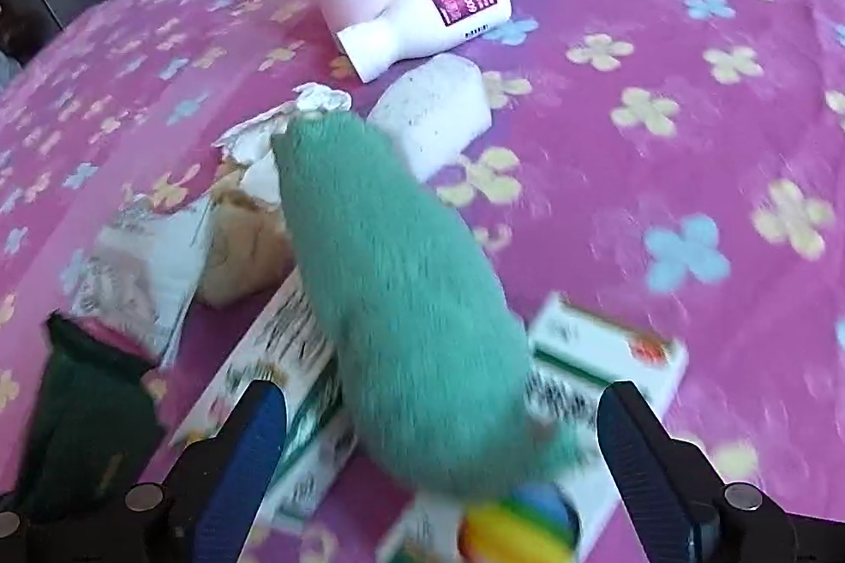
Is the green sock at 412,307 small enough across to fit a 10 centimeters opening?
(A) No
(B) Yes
B

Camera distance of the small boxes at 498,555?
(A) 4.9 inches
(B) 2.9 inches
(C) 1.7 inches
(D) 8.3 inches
A

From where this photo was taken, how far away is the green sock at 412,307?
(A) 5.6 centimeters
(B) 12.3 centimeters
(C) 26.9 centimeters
B

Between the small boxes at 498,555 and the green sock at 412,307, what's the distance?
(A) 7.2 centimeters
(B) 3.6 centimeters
A

